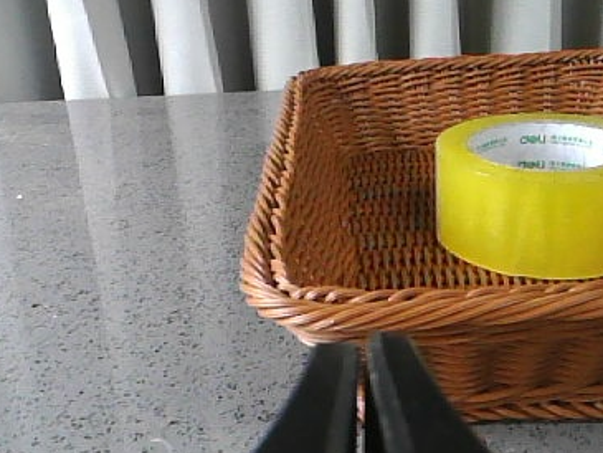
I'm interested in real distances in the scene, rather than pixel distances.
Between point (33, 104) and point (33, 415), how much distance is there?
19.45 inches

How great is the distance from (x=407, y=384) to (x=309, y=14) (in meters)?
0.696

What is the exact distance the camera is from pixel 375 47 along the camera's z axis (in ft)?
2.503

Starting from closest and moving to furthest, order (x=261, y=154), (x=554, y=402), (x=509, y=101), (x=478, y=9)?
(x=554, y=402) < (x=509, y=101) < (x=261, y=154) < (x=478, y=9)

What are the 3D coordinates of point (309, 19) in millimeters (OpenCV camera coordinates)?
(8, -195, 757)

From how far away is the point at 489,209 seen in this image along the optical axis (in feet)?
1.204

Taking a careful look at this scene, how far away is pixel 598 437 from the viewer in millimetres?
286

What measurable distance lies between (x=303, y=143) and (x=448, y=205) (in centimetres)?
8.8

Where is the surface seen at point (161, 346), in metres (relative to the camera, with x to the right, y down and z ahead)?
(-0.062, 0.053, 0.372)

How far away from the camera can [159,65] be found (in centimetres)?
80.0

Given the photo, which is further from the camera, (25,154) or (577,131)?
(25,154)

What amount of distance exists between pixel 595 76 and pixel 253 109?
0.296 metres

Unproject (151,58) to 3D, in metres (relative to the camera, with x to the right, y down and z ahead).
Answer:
(-0.145, -0.163, 0.795)

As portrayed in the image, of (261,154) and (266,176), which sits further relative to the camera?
(261,154)

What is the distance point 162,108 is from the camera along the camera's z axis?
0.729m

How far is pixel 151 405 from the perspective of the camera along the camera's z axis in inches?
13.08

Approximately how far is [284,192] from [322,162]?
117 mm

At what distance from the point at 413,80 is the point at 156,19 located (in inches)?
12.43

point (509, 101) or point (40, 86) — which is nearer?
point (509, 101)

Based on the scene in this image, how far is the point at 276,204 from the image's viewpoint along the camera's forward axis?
1.108 feet

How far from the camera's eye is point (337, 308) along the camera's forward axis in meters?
0.255

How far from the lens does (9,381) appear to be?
1.181 ft

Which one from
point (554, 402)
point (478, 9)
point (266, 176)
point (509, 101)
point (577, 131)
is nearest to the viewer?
point (554, 402)
